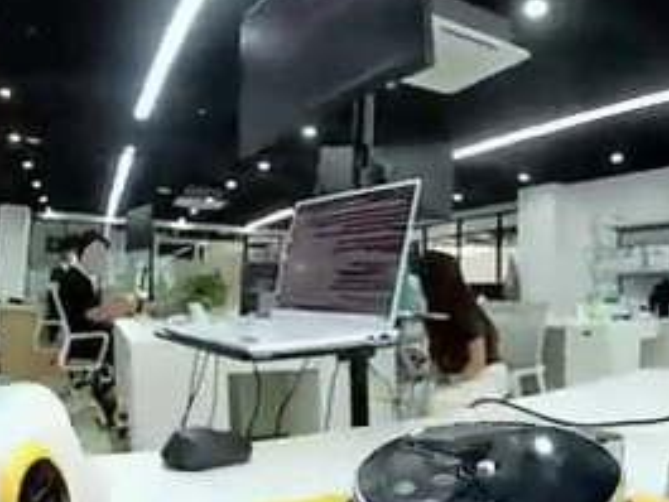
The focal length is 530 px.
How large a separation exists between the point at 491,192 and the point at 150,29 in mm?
4211

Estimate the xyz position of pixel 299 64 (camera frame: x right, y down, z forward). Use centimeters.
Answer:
(-7.8, -33.7, 93.8)

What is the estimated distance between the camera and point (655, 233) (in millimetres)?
4831

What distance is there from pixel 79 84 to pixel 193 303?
2.72 metres

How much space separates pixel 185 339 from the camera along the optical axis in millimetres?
789

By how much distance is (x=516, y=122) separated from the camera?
194.19 inches

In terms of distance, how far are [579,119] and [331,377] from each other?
3.35 m

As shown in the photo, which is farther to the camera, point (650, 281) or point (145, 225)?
point (650, 281)

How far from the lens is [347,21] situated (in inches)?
32.14

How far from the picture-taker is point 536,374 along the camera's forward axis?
238.8 centimetres

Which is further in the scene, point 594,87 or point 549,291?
point 549,291

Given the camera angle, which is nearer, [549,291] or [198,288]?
[198,288]

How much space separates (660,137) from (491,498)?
19.193ft

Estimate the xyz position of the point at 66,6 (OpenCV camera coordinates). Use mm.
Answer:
(-2057, -1693, 3220)

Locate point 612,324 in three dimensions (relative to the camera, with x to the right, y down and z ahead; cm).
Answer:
(181.9, 49.3, 316.4)

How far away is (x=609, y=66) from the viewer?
11.990 feet

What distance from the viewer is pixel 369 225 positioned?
34.48 inches

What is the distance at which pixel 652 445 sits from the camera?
49.0cm

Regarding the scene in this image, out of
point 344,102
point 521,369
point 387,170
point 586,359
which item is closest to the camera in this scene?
point 344,102

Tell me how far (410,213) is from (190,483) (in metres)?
0.52

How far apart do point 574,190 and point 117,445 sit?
527.3cm

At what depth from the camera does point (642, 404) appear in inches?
27.72

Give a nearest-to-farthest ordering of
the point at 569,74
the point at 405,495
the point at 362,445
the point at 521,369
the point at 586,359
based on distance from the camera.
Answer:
the point at 405,495 → the point at 362,445 → the point at 521,369 → the point at 586,359 → the point at 569,74
